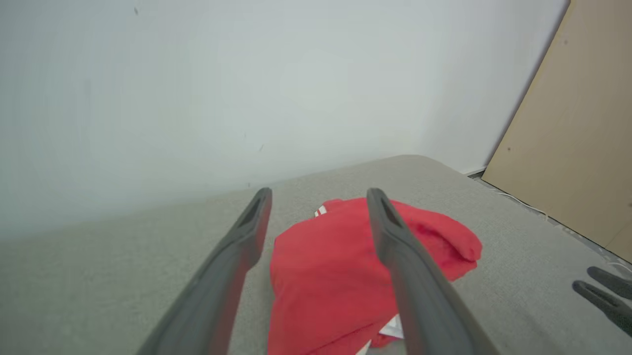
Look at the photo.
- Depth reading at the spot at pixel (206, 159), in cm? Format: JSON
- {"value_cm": 47.9}
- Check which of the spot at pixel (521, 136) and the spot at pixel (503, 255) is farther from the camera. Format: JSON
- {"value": "spot at pixel (521, 136)"}
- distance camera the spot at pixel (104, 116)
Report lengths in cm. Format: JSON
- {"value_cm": 36.3}
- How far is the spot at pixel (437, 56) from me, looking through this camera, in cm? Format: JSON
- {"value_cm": 68.4}
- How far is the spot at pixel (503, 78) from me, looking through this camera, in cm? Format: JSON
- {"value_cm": 93.9}
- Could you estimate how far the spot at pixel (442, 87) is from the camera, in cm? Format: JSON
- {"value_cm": 75.7}
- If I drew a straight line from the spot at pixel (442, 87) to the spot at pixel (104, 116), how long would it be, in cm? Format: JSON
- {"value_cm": 85.2}
